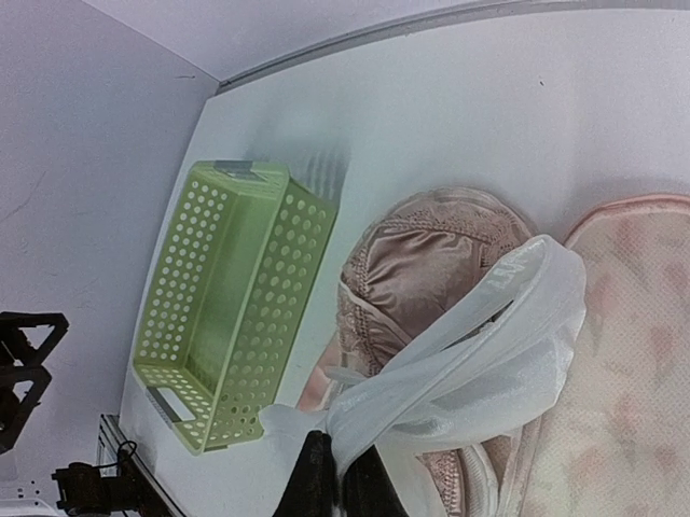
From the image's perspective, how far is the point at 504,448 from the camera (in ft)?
0.705

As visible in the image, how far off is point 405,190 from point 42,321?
0.368 m

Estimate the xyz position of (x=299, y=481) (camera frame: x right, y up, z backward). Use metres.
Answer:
(-0.008, -0.047, -0.068)

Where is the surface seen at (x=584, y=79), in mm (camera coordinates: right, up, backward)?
(214, 156, -245)

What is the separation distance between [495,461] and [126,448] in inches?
25.03

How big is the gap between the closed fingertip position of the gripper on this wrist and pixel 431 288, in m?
0.189

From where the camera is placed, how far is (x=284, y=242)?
1.085ft

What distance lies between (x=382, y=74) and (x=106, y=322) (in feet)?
2.078

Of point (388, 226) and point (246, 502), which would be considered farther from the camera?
point (246, 502)

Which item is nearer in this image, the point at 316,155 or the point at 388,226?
the point at 388,226

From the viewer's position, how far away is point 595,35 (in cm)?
24.1

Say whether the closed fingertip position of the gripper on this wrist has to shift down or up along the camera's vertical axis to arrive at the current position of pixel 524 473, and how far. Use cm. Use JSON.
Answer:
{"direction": "down", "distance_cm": 9.7}

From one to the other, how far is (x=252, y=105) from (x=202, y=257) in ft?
0.869

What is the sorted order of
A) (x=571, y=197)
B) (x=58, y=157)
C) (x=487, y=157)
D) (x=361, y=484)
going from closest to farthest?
1. (x=361, y=484)
2. (x=571, y=197)
3. (x=487, y=157)
4. (x=58, y=157)

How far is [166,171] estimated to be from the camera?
67.0cm

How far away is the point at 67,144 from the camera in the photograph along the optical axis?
0.509 m

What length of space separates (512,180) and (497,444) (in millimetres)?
202

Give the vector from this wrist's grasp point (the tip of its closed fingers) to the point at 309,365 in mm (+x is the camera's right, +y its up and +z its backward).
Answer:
(-28, -53, -259)

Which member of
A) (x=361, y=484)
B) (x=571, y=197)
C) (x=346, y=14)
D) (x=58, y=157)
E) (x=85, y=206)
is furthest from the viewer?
(x=85, y=206)

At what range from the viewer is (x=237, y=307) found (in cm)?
44.2

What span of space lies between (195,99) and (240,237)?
1.350 ft

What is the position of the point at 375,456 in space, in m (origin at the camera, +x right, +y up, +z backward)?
(0.009, -0.045, -0.077)

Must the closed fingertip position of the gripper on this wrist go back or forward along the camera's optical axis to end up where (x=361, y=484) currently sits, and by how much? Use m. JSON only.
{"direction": "back", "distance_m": 0.027}

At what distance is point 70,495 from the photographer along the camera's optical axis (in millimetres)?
369

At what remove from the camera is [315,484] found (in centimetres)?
6.7

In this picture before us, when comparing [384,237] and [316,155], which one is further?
[316,155]

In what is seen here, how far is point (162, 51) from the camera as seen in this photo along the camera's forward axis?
0.609 meters
